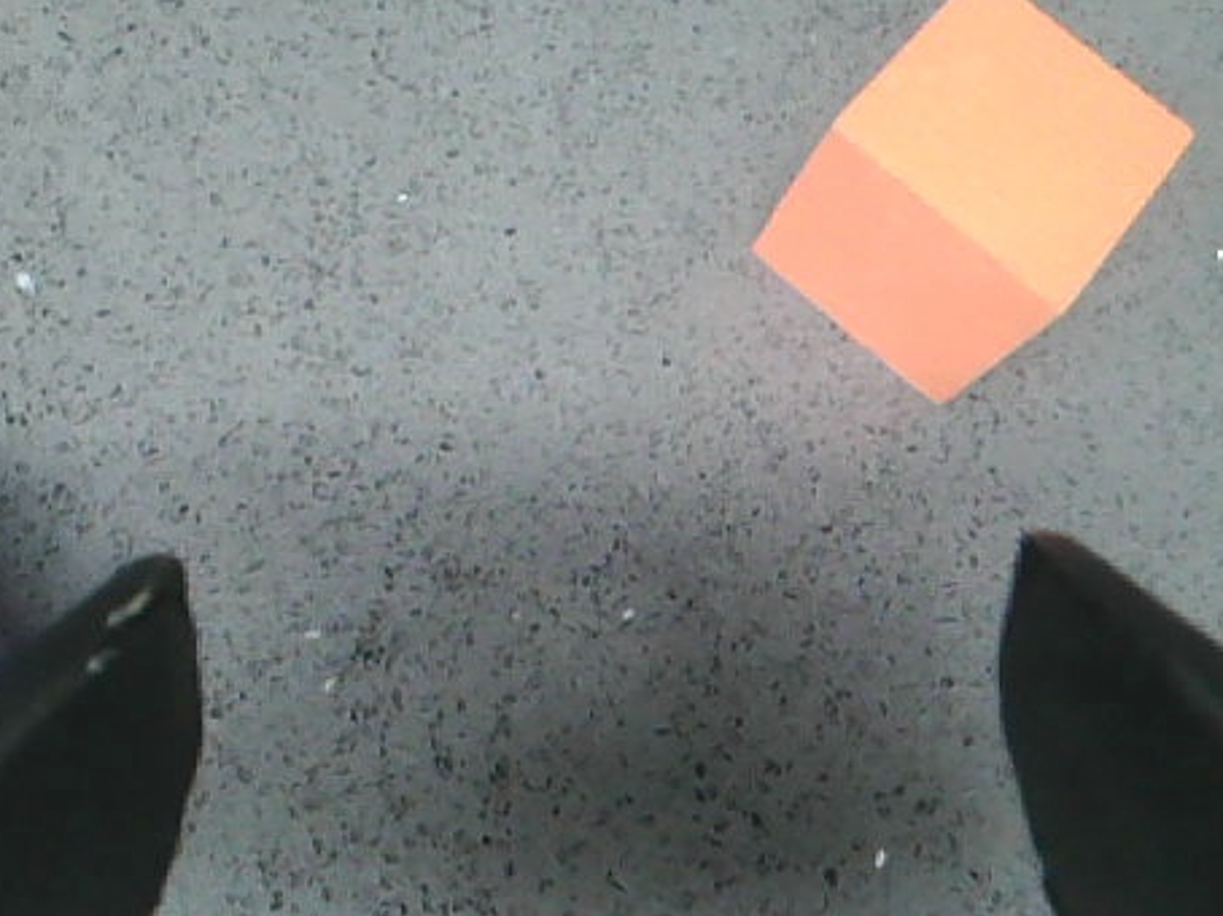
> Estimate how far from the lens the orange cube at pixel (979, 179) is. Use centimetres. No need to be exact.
Approx. 27 cm
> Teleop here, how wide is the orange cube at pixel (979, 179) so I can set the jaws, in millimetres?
Approx. 59 mm
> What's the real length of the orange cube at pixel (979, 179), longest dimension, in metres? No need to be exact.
Approx. 0.08 m
